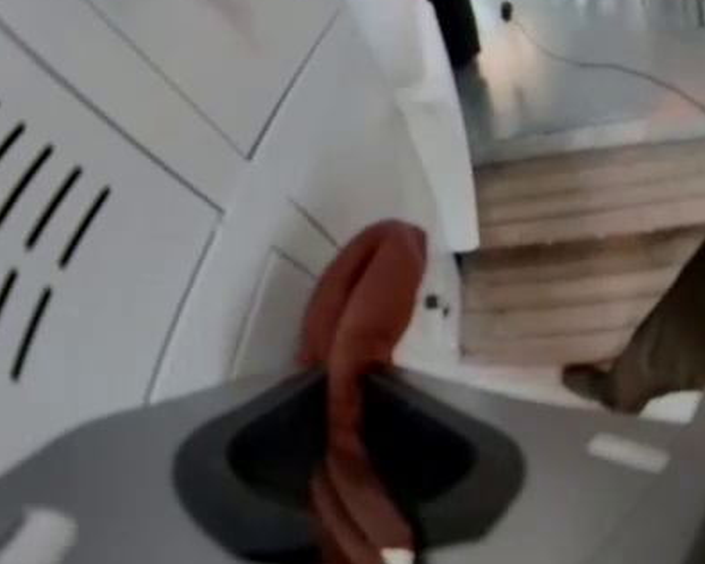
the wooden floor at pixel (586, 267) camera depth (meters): 0.69
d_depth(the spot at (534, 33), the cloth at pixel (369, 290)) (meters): 0.67
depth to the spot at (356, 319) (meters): 0.11
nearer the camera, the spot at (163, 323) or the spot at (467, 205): spot at (163, 323)
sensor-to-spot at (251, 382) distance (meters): 0.09
